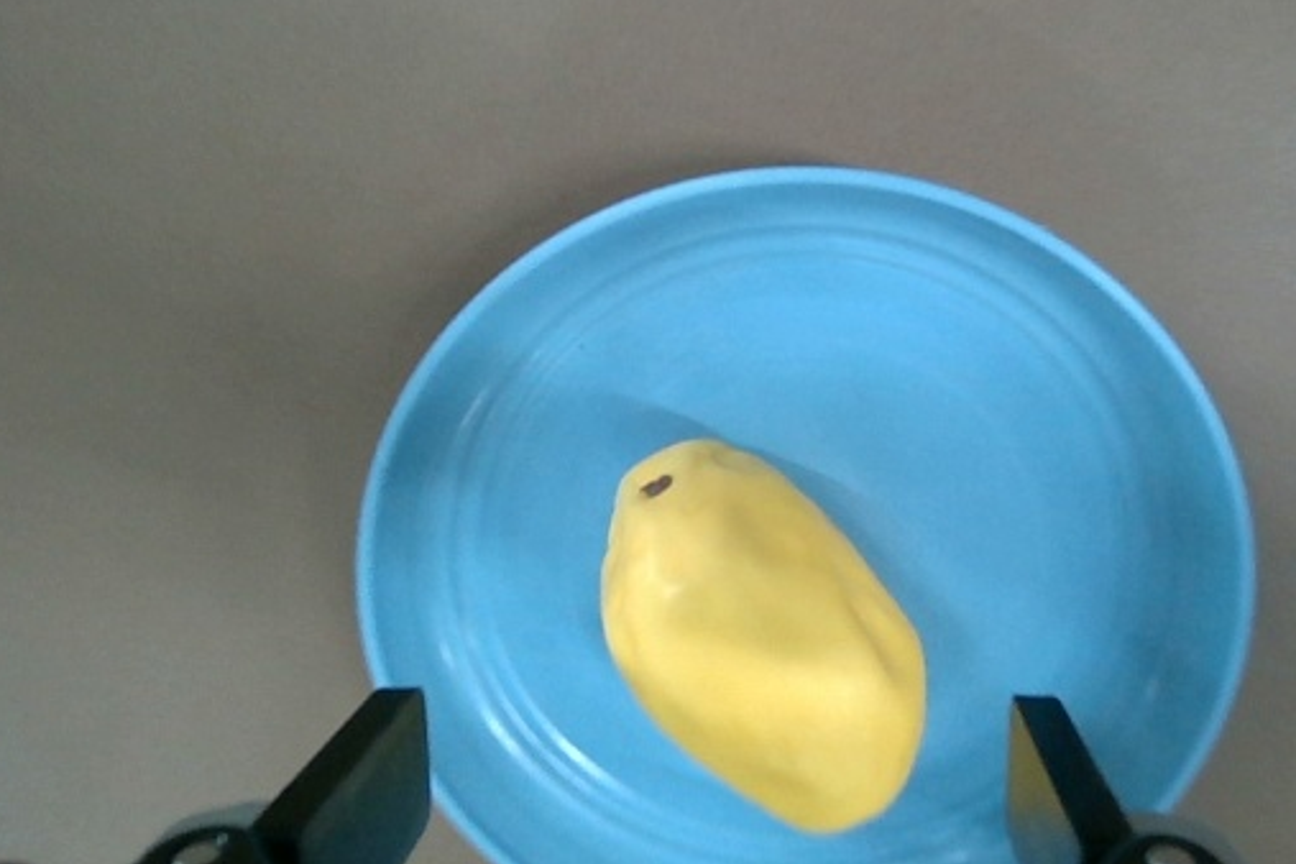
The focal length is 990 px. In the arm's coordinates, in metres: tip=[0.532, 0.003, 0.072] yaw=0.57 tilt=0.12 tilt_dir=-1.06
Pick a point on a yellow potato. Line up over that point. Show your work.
Yellow potato: pixel (760, 640)
Spot straight below the gripper: (731, 659)
Error right in the image ~ 0.004 m
Error up in the image ~ 0.003 m
Image right, in the arm's axes = (cos(yaw), sin(yaw)) = (cos(0.57), sin(0.57)) = (0.842, 0.540)
Image up, in the arm's axes = (-sin(yaw), cos(yaw)) = (-0.540, 0.842)
Move = error right * image right + error up * image up = 0.004 * (0.842, 0.540) + 0.003 * (-0.540, 0.842) = (0.002, 0.005) m
New position = tip + move = (0.532, 0.003) + (0.002, 0.005) = (0.534, 0.008) m
Distance to move = sqrt(0.002**2 + 0.005**2) = 0.005 m
Already lined up (within 0.02 m)? 0.005 < 0.02, so yes
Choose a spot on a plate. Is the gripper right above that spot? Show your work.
Plate: pixel (998, 423)
Spot straight below the gripper: (731, 659)
Error right in the image ~ 0.058 m
Error up in the image ~ 0.029 m
Image right, in the arm's axes = (cos(yaw), sin(yaw)) = (cos(0.57), sin(0.57)) = (0.842, 0.540)
Image up, in the arm's axes = (-sin(yaw), cos(yaw)) = (-0.540, 0.842)
Move = error right * image right + error up * image up = 0.058 * (0.842, 0.540) + 0.029 * (-0.540, 0.842) = (0.033, 0.056) m
New position = tip + move = (0.532, 0.003) + (0.033, 0.056) = (0.565, 0.059) m
Distance to move = sqrt(0.033**2 + 0.056**2) = 0.065 m
Lined up (within 0.02 m)? 0.065 >= 0.02, so no
